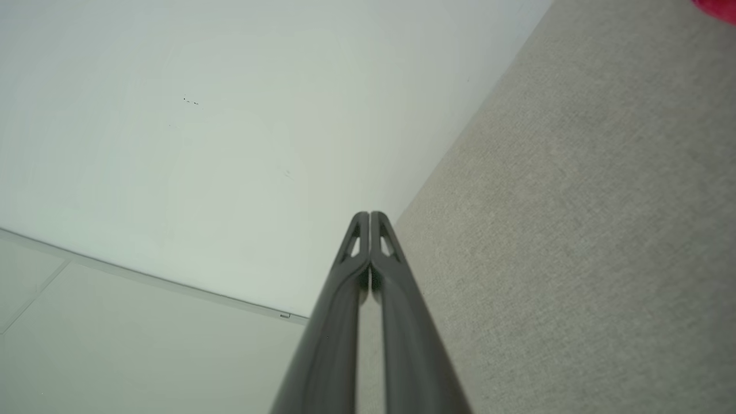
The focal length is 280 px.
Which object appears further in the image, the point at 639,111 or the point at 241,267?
the point at 241,267

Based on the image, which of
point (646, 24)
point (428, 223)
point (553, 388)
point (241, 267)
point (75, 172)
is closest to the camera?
point (553, 388)

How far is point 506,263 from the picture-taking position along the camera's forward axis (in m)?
0.227

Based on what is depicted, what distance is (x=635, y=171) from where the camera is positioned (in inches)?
6.39

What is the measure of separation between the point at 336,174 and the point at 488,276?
0.525 m

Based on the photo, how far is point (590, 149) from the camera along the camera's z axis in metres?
0.194

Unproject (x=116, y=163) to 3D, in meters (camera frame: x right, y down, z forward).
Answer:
(-0.660, -0.108, 0.721)

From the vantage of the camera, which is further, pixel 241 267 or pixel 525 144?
pixel 241 267

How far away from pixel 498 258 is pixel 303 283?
863 mm

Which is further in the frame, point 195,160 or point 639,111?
point 195,160

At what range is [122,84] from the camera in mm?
595

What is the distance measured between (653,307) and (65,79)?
912mm

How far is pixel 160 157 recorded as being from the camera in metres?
0.687

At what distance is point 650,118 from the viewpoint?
6.45 inches

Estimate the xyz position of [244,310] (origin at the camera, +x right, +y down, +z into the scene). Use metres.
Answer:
(-0.469, 0.407, 1.070)

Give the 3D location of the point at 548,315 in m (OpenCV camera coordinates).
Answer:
(0.119, 0.073, 0.181)

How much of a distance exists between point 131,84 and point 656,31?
0.830m

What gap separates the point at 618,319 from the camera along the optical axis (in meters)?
0.146

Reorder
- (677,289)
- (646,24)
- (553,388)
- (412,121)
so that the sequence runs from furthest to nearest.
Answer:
(412,121) > (646,24) > (553,388) > (677,289)

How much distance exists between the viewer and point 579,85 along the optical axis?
0.224m

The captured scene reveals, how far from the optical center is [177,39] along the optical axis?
497mm

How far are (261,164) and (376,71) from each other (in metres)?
0.363

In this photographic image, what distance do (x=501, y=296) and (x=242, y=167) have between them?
2.225 ft
